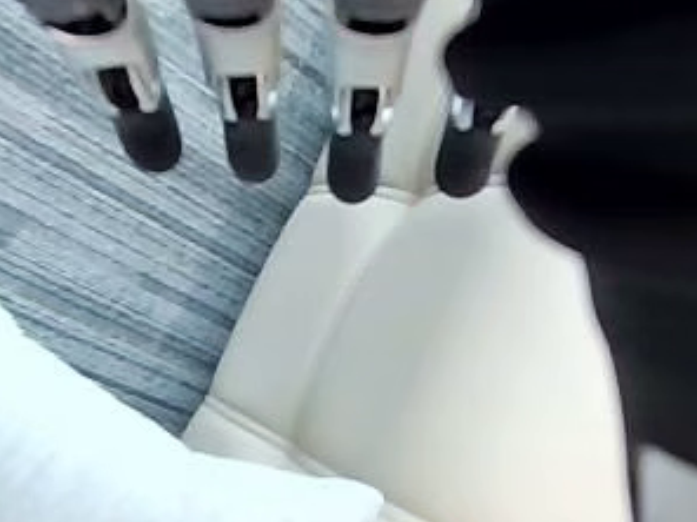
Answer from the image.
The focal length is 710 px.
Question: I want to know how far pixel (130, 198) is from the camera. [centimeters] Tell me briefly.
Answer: The distance from the camera to pixel (130, 198) is 58.2 cm.

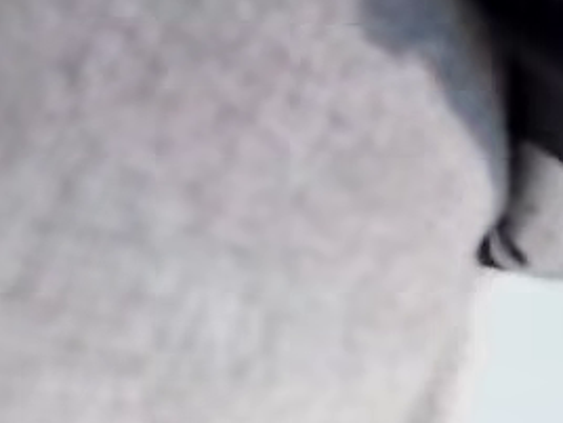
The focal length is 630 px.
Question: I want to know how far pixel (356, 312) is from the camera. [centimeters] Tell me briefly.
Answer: The distance from the camera to pixel (356, 312) is 6.2 cm.

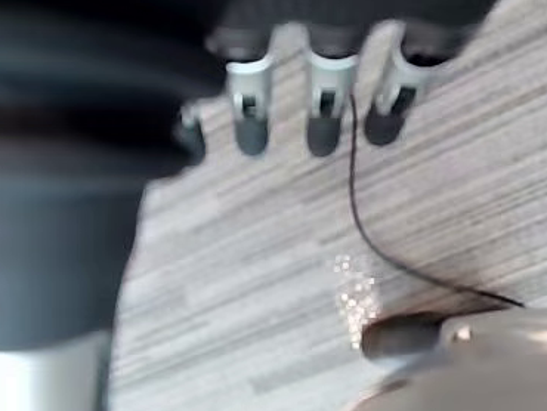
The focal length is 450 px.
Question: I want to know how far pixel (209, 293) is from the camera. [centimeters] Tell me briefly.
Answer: The distance from the camera to pixel (209, 293) is 64.0 cm.

